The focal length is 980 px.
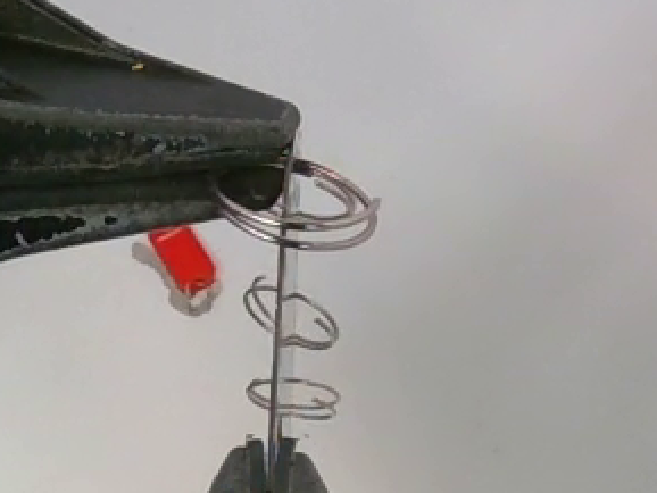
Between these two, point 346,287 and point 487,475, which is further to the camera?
point 346,287

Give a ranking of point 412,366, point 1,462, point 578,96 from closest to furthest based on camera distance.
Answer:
point 1,462 < point 412,366 < point 578,96

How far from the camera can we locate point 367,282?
20.19 inches

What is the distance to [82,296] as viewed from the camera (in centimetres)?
50.1

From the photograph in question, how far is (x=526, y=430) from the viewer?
48.0 cm

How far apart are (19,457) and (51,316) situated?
0.075 m

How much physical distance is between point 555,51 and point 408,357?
0.211m

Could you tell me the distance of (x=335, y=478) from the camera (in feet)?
1.523

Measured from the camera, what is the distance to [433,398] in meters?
0.485

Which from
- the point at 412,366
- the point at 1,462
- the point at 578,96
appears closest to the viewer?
the point at 1,462

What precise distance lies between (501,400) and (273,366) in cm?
11.4

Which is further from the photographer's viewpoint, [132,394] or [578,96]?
[578,96]

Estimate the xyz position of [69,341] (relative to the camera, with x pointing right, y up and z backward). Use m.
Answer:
(-0.132, -0.049, -0.489)

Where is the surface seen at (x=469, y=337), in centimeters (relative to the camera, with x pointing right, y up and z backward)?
(7.1, -4.7, -50.1)

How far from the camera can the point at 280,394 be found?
1.579ft

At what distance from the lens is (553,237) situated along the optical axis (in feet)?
1.741

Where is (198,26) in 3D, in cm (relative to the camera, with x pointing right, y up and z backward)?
(-7.6, 12.6, -58.2)

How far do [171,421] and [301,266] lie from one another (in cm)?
10.6

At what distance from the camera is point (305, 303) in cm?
50.4

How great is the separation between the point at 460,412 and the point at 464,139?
6.23 inches

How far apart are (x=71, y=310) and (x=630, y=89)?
0.334m

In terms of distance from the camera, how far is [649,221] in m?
0.538
